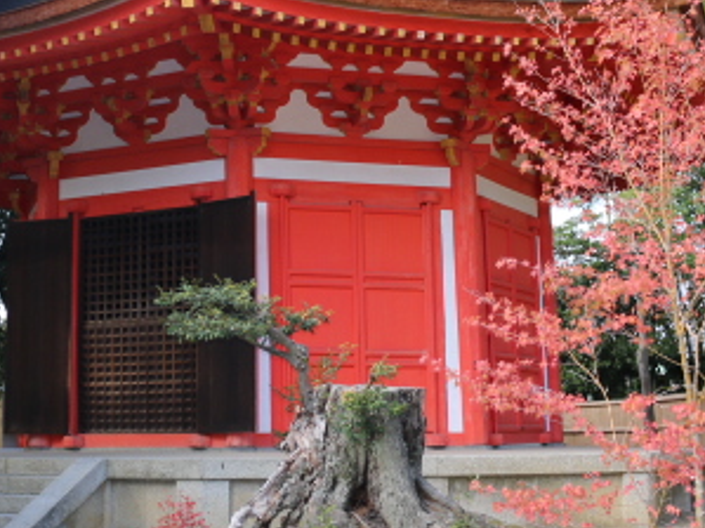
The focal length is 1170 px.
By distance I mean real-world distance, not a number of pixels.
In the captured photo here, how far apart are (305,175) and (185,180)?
1072mm

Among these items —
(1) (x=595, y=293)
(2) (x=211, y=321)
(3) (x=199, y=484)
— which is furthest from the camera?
(3) (x=199, y=484)

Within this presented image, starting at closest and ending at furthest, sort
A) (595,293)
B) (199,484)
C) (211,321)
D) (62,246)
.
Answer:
1. (595,293)
2. (211,321)
3. (199,484)
4. (62,246)

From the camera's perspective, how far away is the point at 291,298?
999 cm

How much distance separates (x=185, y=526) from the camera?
24.9 ft

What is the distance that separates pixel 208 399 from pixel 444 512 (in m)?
3.10

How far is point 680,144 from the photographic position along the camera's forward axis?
545cm

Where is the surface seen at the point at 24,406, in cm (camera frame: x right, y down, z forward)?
(-303, 132, 1065)

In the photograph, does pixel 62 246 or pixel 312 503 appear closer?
pixel 312 503

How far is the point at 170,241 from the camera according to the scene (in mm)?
10347

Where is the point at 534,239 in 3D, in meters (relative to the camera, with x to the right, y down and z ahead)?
(1.86, -0.26, 12.28)

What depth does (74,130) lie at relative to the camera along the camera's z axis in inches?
424

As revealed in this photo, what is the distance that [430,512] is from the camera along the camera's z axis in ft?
23.6

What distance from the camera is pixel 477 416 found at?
10.4 meters

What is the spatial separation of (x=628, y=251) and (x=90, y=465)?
5.41m

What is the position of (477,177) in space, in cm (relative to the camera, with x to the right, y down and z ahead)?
(113, -80, 1086)

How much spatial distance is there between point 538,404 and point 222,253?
4.78 m

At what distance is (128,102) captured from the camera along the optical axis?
1026 centimetres

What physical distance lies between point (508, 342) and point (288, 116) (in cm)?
286

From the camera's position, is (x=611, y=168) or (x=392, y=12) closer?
(x=611, y=168)

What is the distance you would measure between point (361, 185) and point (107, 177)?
236cm

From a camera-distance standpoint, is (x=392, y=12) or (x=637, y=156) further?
(x=392, y=12)

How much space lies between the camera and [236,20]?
8796mm
